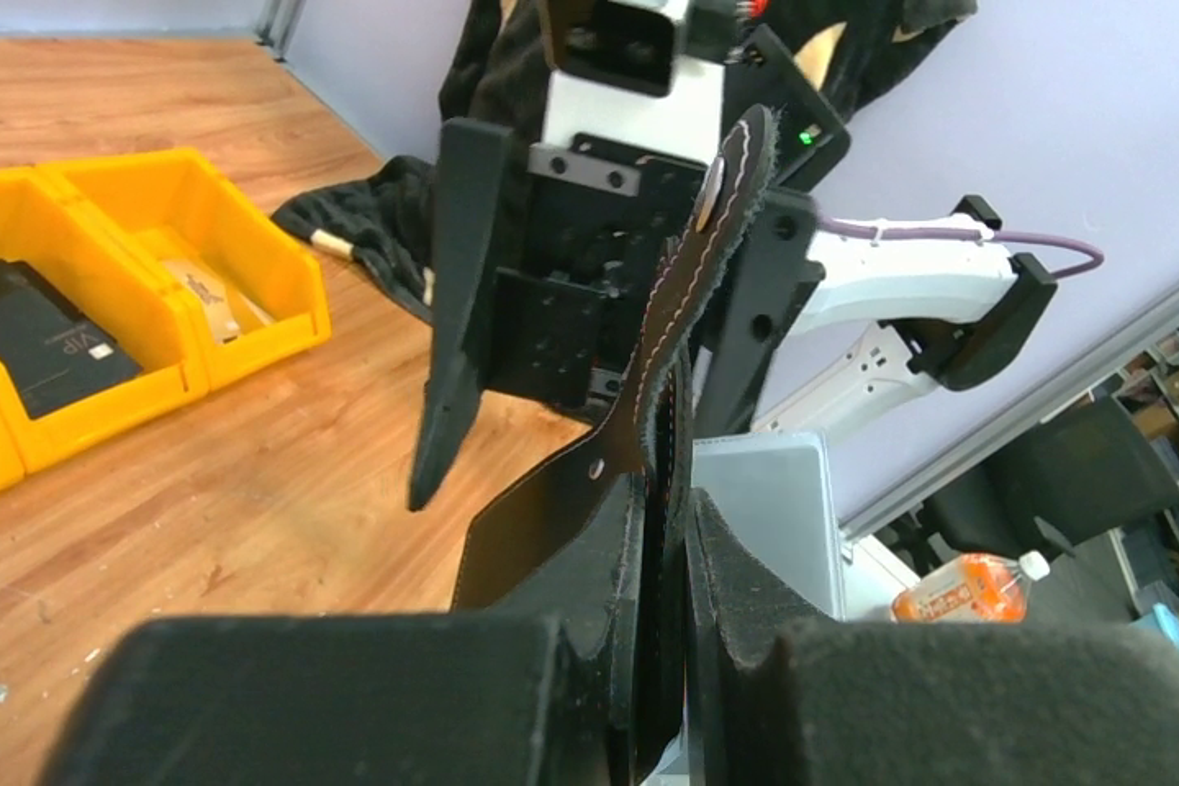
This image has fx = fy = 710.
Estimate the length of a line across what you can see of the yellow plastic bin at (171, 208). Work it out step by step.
Physical size: about 18.5 cm
Edges: (132, 156), (289, 355)
Size in the image = sqrt((289 - 132)^2 + (355 - 156)^2) = 253 px
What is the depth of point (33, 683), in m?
0.374
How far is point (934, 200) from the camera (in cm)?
78.1
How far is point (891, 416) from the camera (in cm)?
91.4
